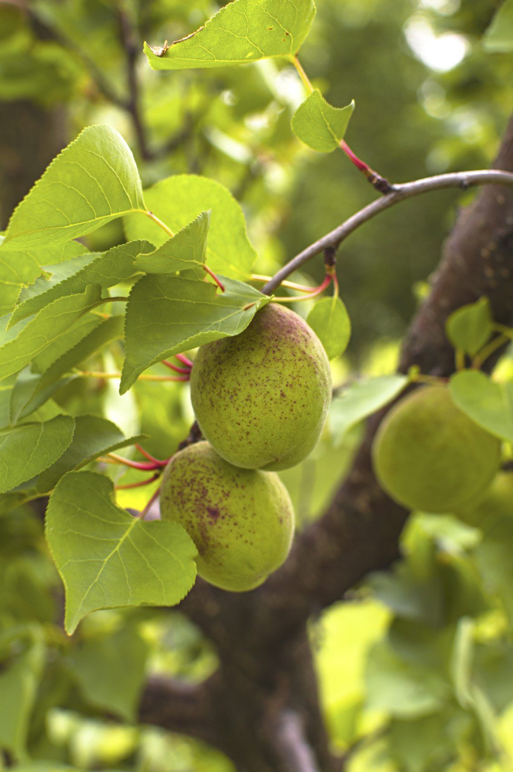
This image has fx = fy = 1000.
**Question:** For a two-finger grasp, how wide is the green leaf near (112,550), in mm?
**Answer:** 42 mm

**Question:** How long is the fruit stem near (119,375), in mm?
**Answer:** 34 mm

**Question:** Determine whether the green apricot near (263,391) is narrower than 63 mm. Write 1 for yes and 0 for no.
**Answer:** 1

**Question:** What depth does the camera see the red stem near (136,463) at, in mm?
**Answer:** 306 mm

